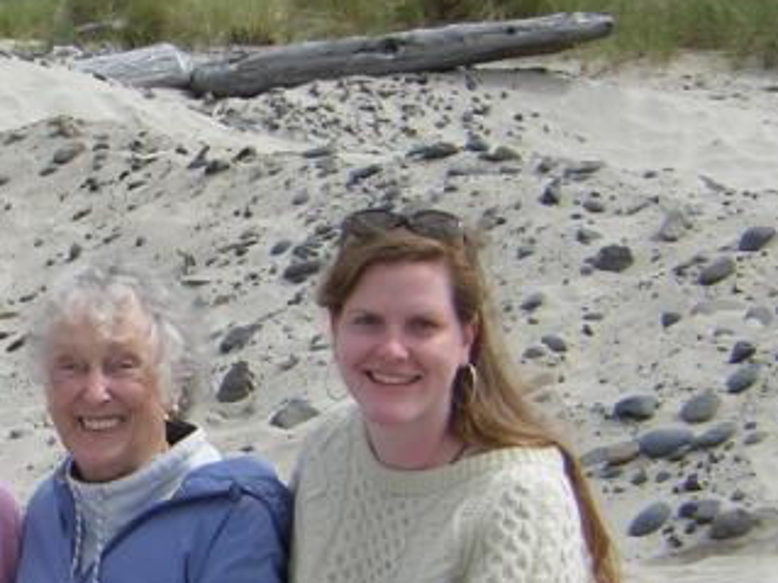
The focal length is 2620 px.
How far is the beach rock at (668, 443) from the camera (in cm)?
690.0
